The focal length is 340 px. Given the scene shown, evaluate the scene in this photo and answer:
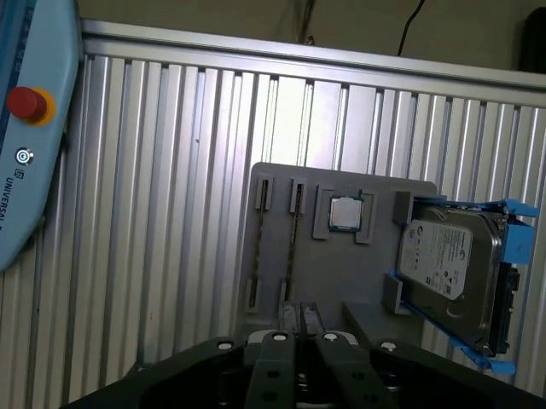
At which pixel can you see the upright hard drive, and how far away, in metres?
[448,273], 0.277 metres

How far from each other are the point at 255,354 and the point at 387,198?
299 millimetres

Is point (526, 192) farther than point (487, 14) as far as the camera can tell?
No

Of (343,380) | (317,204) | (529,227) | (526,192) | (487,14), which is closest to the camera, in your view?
(343,380)

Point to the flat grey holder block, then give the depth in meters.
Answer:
(341,273), 0.372 meters

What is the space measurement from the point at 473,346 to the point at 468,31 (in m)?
1.07

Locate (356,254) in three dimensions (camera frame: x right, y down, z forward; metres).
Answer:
(0.091, 0.051, 0.371)

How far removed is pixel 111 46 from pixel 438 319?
421 millimetres

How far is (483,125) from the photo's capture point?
37.7 cm

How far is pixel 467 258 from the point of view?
0.26 metres

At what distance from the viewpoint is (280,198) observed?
36.5 centimetres

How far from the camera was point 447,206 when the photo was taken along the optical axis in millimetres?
294

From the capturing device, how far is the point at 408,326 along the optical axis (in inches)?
14.95

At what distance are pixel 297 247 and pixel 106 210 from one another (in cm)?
21.3

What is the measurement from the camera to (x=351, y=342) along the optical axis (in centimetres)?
11.5

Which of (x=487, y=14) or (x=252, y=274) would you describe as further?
(x=487, y=14)

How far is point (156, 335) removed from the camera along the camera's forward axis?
375 mm

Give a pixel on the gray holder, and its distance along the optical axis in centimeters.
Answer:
(358, 273), 37.3 centimeters

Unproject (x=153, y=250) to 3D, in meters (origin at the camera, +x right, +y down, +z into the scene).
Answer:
(-0.133, 0.047, 0.372)

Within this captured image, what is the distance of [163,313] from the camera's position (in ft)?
1.23
